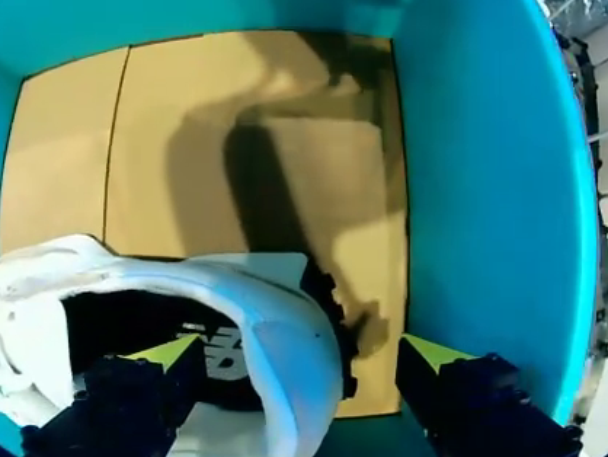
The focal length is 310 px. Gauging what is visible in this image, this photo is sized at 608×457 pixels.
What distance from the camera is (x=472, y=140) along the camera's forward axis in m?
0.116

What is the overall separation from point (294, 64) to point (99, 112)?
0.512ft

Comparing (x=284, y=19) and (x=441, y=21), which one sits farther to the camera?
(x=284, y=19)

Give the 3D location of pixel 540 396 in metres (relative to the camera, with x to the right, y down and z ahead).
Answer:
(0.075, 0.054, 0.065)

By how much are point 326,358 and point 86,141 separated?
0.748 feet

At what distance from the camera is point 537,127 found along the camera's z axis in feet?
0.242

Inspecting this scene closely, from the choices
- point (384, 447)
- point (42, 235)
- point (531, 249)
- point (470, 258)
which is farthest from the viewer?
point (42, 235)

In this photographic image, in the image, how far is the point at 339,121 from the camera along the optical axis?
19.7 centimetres

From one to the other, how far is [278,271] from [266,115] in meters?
0.103

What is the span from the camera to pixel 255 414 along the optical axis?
127 mm

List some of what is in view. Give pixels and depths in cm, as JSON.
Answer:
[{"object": "box", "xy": [480, 157], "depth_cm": 11.0}]

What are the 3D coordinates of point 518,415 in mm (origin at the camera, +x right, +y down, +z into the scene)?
(50, 44, 49)

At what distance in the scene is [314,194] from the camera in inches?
7.61

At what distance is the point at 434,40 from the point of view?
135 mm

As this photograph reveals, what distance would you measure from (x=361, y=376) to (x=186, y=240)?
0.478 ft

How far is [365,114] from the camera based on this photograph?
0.197 meters

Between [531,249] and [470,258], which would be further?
[470,258]

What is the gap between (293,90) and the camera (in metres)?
0.196
